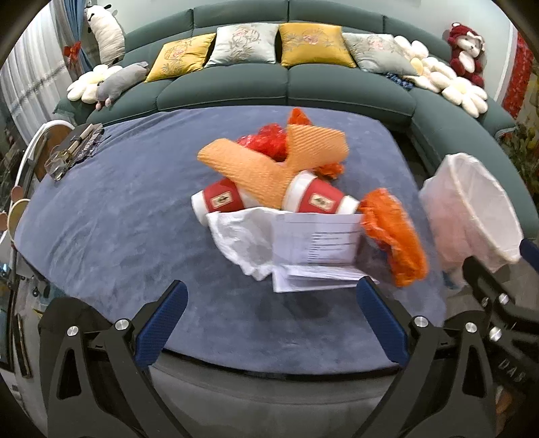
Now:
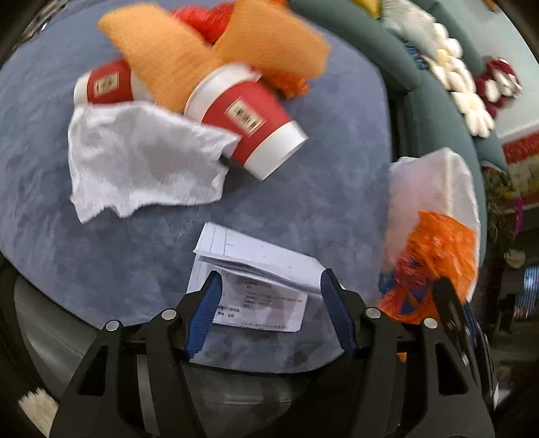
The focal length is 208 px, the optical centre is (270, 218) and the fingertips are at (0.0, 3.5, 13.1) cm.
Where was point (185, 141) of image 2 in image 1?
[292, 225]
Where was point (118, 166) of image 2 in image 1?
[249, 248]
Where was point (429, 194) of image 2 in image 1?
[447, 197]
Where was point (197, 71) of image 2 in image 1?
[282, 182]
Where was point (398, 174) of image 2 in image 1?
[426, 196]
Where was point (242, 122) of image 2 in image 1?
[321, 205]
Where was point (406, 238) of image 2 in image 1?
[448, 236]
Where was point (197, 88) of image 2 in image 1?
[287, 192]
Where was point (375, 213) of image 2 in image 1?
[420, 231]
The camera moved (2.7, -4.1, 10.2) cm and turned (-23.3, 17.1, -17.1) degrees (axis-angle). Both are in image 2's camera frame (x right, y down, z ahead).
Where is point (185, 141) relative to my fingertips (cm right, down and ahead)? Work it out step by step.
In image 1: (292, 225)
Lens distortion: too large to triangulate
Depth ≈ 12.6 cm
Right of the camera ≈ -5.8 cm
Down from the camera ≈ -5.3 cm
From the fingertips = (right, down, depth) - fingertips = (-5.8, -5.3, 12.6) - (0.0, 3.5, 13.1) = (-5.8, -8.8, -0.5) cm
Would closing now pinch that exact spot? no
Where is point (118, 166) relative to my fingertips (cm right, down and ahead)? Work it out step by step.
In image 1: (249, 248)
Lens distortion: too large to triangulate
Depth ≈ 13.0 cm
Right of the camera ≈ -12.1 cm
Down from the camera ≈ -4.2 cm
From the fingertips = (right, down, depth) - fingertips = (-12.1, -4.2, 13.0) - (0.0, 3.5, 13.1) = (-12.1, -7.7, -0.1) cm
Would closing now pinch that exact spot? no
